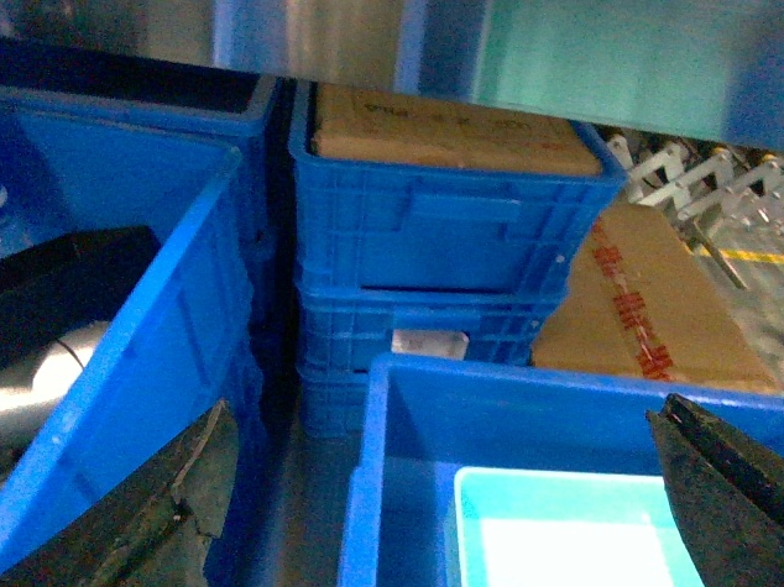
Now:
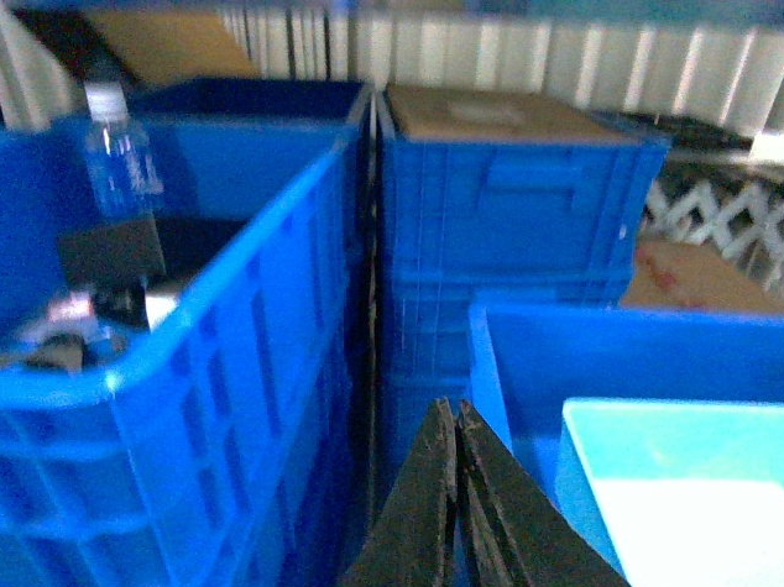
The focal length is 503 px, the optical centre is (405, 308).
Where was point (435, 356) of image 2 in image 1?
[351, 358]
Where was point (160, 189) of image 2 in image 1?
[8, 199]
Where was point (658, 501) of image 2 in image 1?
[535, 542]
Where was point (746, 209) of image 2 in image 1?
[712, 173]
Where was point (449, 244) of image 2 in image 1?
[366, 262]
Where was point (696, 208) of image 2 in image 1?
[662, 168]
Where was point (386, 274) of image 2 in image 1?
[296, 283]
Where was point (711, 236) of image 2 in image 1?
[671, 198]
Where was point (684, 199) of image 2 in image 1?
[650, 158]
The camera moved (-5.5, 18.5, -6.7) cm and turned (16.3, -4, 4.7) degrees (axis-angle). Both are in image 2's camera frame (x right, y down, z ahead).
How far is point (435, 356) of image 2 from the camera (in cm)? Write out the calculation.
In image 1: (351, 358)
Lens distortion: small
Without the rotation = (351, 358) rotated by (-16.3, 4, -4.7) degrees = (395, 513)
Disparity in y = 513 - 356 = 157 px
Pixels from centre = 513 - 308 = 205 px
Depth = (focal length * move down - pixels from centre * move ahead) / disparity = (503 * 18.5 - 205 * (-6.7)) / 157 = (9305.5 - (-1373.5)) / 157 = 10679 / 157 = 68.0 cm
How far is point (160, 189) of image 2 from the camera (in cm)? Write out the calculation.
In image 1: (8, 199)
Lens distortion: small
Without the rotation = (8, 199) rotated by (-16.3, 4, -4.7) degrees = (65, 375)
Disparity in y = 375 - 189 = 186 px
Pixels from centre = 375 - 308 = 67 px
Depth = (focal length * move down - pixels from centre * move ahead) / disparity = (503 * 18.5 - 67 * (-6.7)) / 186 = (9305.5 - (-448.9)) / 186 = 9754.4 / 186 = 52.4 cm
